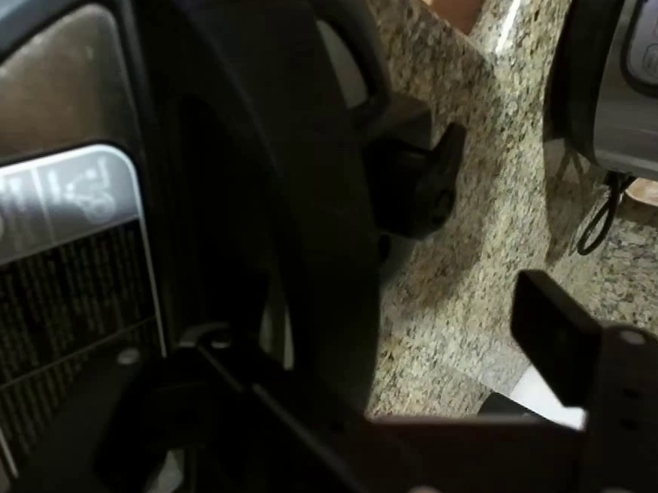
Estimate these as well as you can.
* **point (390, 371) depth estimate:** 422 mm.
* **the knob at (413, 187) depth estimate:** 182 mm.
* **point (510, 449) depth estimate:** 92 mm.
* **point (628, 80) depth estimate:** 408 mm.
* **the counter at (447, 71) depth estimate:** 328 mm.
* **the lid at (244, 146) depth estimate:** 112 mm.
